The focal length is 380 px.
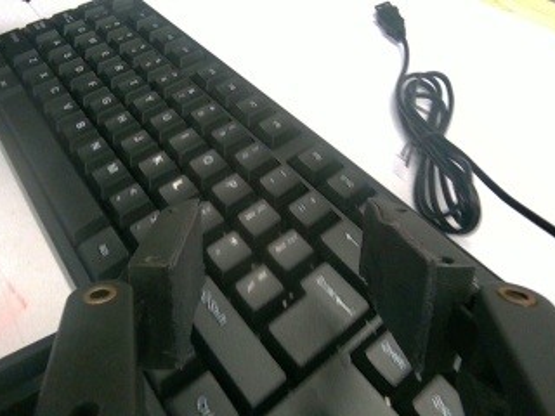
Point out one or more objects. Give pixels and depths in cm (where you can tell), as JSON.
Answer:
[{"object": "keyboard", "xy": [169, 163], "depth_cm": 16.9}, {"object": "coiled cable", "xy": [437, 163]}]

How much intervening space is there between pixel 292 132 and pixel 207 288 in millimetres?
89

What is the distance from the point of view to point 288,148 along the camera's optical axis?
0.18 m

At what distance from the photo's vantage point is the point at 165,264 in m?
0.07

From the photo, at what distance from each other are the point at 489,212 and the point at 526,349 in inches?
5.85

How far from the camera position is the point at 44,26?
0.24 meters

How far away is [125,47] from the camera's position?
22.5 centimetres

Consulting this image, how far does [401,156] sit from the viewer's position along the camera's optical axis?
8.26 inches

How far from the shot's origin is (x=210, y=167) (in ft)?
0.55

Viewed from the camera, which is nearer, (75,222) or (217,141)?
(75,222)

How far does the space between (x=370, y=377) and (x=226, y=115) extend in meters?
0.13

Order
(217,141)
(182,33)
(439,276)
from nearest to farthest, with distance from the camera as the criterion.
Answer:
1. (439,276)
2. (217,141)
3. (182,33)

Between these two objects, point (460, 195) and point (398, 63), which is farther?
point (398, 63)

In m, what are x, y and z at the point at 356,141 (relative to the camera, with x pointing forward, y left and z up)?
(0.215, -0.044, 0.037)

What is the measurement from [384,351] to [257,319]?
0.04 metres

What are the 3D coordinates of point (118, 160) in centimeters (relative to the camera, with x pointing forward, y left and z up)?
(17.1, 7.4, 2.2)

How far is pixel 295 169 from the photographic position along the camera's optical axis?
0.17m

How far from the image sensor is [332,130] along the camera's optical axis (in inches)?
8.62
